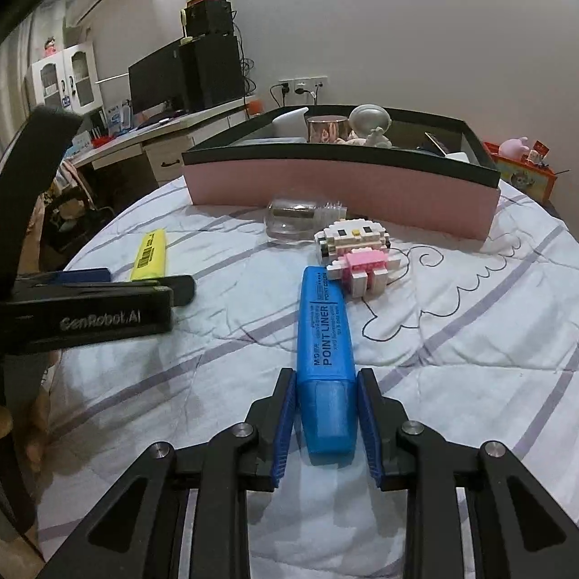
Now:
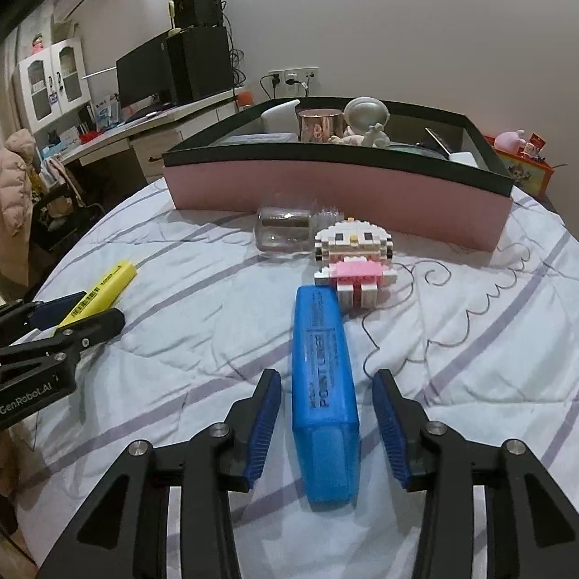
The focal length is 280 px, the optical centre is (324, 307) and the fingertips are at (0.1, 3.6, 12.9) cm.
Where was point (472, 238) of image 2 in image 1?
[464, 227]
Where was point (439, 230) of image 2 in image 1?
[435, 221]
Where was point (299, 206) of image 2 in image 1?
[306, 199]
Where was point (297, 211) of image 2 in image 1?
[305, 203]
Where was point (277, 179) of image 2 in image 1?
[287, 177]
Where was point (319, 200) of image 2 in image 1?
[325, 195]
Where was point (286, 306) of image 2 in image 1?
[293, 283]
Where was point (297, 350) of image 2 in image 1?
[303, 318]
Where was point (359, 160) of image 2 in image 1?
[362, 159]
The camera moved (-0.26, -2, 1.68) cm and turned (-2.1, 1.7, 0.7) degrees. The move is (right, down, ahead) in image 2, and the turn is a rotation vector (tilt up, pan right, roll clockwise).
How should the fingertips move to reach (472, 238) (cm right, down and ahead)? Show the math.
In image 1: (464, 227)
Lens distortion: large, but it mostly cancels out here
Without the rotation = (464, 227) rotated by (2.1, -1.7, -0.7) degrees = (454, 215)
Disparity in y = 215 - 238 = -23 px
Pixels from centre = 215 - 307 = -92 px
Depth = (focal length * move down - pixels from centre * move ahead) / disparity = (280 * (-2) - (-92) * 1.68) / (-23) = (-560 - (-154.56)) / (-23) = -405.44 / (-23) = 17.6 cm
Right of the camera ≈ 10.6 cm
Down from the camera ≈ -5.0 cm
Offset = (right, down, depth) - fingertips = (10.6, -5.0, 17.6) - (0.1, 3.6, 12.9) = (10.5, -8.6, 4.7) cm
Is that point where the fingertips would close? no
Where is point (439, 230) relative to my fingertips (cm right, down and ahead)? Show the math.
In image 1: (435, 221)
Lens distortion: too large to triangulate
Depth by eye ≈ 17.2 cm
Right of the camera ≈ 7.8 cm
Down from the camera ≈ -5.2 cm
Offset = (right, down, depth) - fingertips = (7.8, -5.2, 17.2) - (0.1, 3.6, 12.9) = (7.7, -8.8, 4.3) cm
Is that point where the fingertips would close? no
